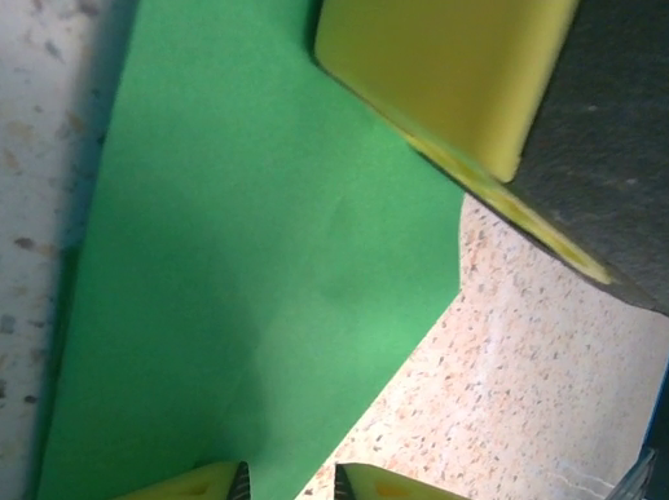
how far till the fingertips are even with the green sheet at (268, 257)
=> 0.015m from the fingertips.
In the picture from the camera on the wrist, what's the up/down difference between the green sheet at (268, 257) and the gripper's direction line?
=> Moving 0.040m up aligns it.
If I wanted my jaws lined up with the green sheet at (268, 257), how far would I slide sideways?
=> Approximately 0.004m to the left.
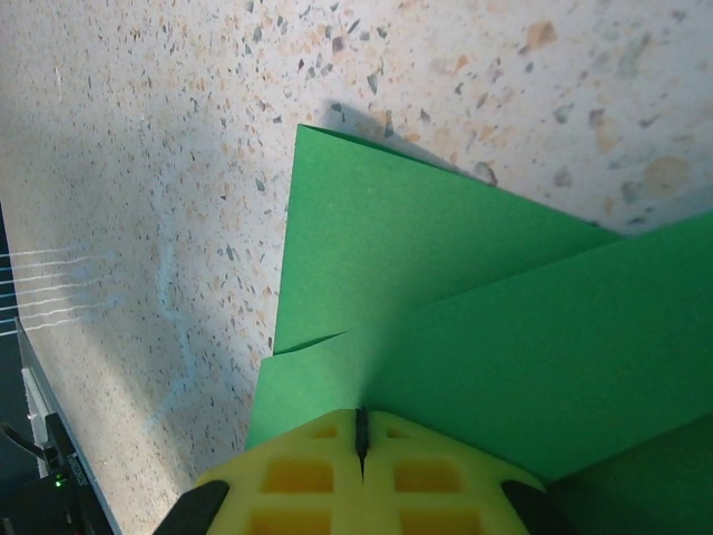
In the picture from the camera on the wrist, what's the up/down difference between the green paper at (560, 365) and the gripper's direction line?
=> Moving 0.034m up aligns it.
If I wanted my jaws lined up with the green paper at (560, 365), how far would I slide sideways?
=> Approximately 0.027m to the right.
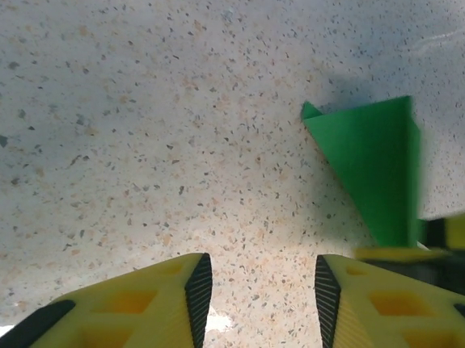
If I wanted my jaws lined up with the green paper at (369, 142), how far would I slide sideways?
=> Approximately 0.068m to the right.
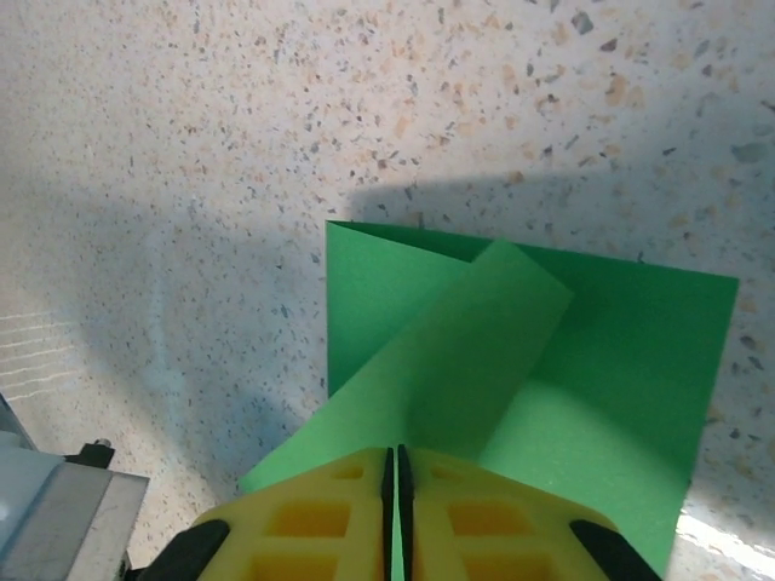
If I wanted my jaws lined up with the paper at (458, 351), how far would I slide sideways?
=> Approximately 0.013m to the right.
